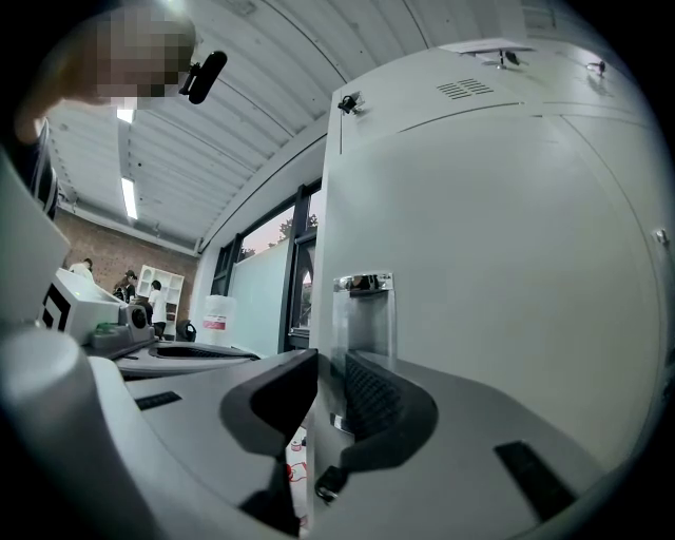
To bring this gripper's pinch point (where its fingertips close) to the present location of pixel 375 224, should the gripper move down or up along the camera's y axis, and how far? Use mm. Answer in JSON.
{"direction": "up", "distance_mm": 91}

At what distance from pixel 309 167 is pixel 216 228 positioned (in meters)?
2.12

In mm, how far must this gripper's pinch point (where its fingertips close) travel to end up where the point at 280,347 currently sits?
1192

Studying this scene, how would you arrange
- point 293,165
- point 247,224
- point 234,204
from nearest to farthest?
point 293,165 → point 234,204 → point 247,224

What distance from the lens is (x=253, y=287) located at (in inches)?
69.59

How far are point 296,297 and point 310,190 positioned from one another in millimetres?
1140

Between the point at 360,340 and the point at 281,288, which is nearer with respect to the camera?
the point at 360,340

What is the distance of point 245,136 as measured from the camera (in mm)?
1204

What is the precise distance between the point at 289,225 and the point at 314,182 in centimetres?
51.8

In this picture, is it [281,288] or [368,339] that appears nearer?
[368,339]

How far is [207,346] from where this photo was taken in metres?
0.11

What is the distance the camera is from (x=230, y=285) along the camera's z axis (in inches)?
88.98

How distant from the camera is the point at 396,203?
117mm

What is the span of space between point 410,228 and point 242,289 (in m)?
2.30

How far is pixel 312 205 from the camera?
5.074 feet

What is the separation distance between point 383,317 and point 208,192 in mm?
2804

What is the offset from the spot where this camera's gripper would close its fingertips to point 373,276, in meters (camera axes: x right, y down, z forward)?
(0.034, -0.050, 0.005)

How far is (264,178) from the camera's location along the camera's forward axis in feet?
5.07

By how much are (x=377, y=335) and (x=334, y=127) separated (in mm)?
347

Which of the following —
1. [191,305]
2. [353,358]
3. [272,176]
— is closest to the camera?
[353,358]

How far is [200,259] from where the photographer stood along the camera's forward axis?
2929 mm

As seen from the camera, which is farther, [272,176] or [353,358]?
[272,176]

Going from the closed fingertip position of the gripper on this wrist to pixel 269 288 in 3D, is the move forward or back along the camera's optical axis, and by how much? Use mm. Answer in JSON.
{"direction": "forward", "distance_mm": 1441}

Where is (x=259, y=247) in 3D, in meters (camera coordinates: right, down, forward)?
(-0.974, -0.321, 1.951)

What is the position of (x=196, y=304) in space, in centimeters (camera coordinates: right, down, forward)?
(-262.2, 61.0, 244.8)

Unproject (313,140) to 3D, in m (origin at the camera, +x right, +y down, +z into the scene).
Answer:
(-0.188, -1.149, 1.164)

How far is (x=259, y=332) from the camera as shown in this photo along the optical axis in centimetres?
148.6
